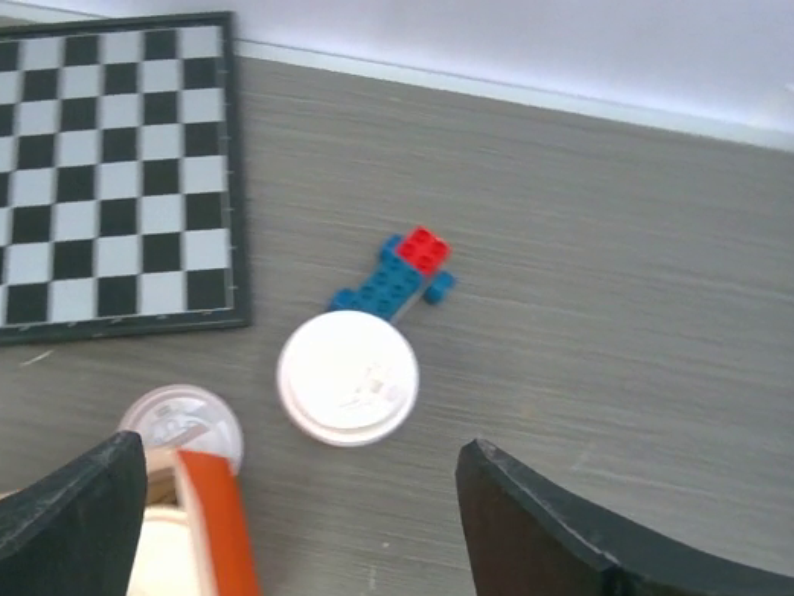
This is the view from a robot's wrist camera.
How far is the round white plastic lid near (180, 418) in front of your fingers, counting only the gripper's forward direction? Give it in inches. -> Approx. 8.5 in.
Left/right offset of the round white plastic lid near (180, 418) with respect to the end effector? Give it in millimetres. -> 97 mm left, roughly.
